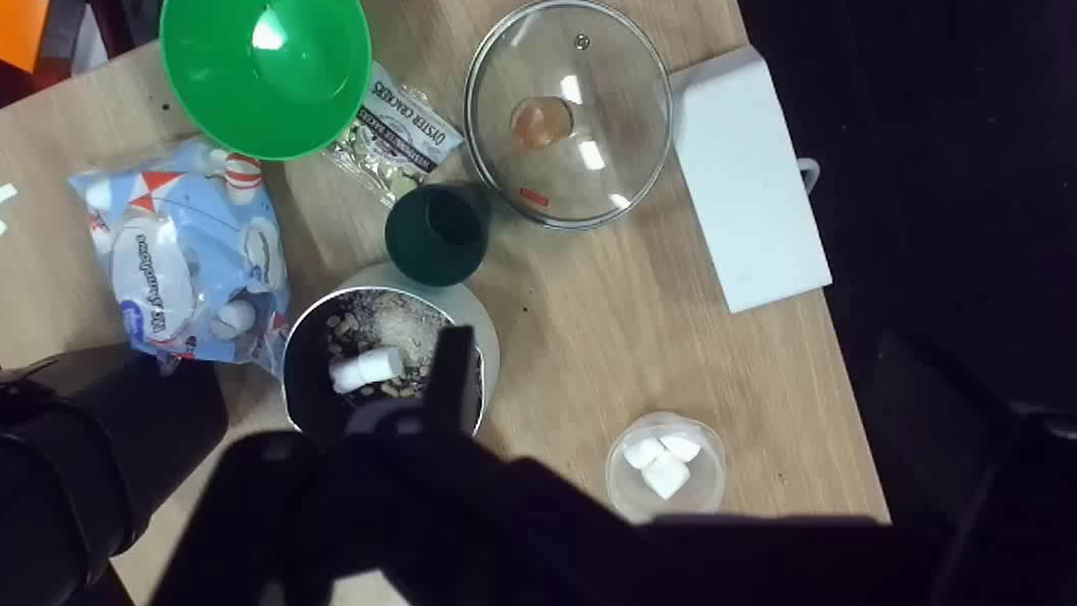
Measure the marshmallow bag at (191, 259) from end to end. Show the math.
Real span: about 17.6 cm
Edge pixels: (159, 153), (223, 363)
Apparent span = sqrt((223 - 159)^2 + (363 - 153)^2) = 220 px
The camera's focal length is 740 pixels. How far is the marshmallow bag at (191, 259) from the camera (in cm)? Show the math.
Depth = focal length * real span / apparent span = 740 * 17.6 / 220 = 59.2 cm
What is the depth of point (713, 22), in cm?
56.1
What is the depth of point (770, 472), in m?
0.65
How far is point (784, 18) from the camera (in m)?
1.27
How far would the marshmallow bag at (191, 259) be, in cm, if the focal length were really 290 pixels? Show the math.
Depth = focal length * real span / apparent span = 290 * 17.6 / 220 = 23.2 cm
